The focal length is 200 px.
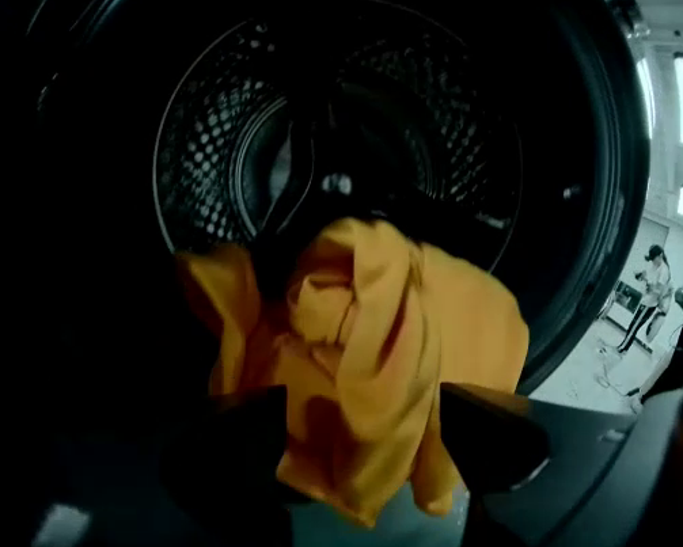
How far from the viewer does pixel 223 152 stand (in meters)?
0.386

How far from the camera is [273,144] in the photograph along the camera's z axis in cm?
43.1

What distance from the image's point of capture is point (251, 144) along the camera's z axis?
42.4cm

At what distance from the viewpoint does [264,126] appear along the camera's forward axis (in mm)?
409

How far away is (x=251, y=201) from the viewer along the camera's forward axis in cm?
48.1

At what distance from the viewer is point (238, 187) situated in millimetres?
455

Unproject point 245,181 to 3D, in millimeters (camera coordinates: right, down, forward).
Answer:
(-231, -219, 457)

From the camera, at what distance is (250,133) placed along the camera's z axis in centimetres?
40.8

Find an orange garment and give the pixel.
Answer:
[364,353]

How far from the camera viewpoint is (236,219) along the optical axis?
0.474 metres
